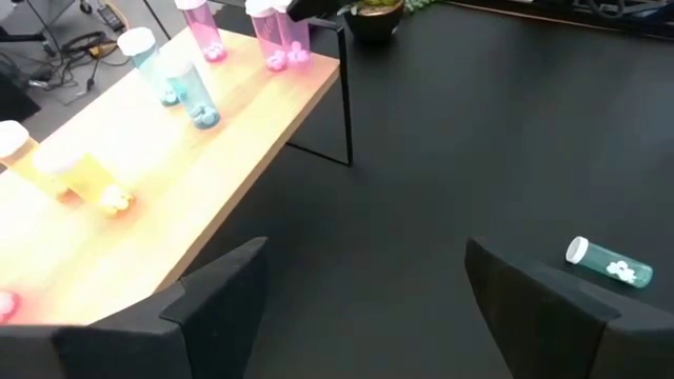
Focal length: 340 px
Depth comparison of the yellow bottle at x=68, y=163 and the white cap at x=576, y=248: the farther is the white cap.
Measured from the camera, the pink bottle at x=218, y=52 is 33.5 centimeters away.
The real-world width of the yellow bottle at x=68, y=163 is close to 2.4 centimeters.
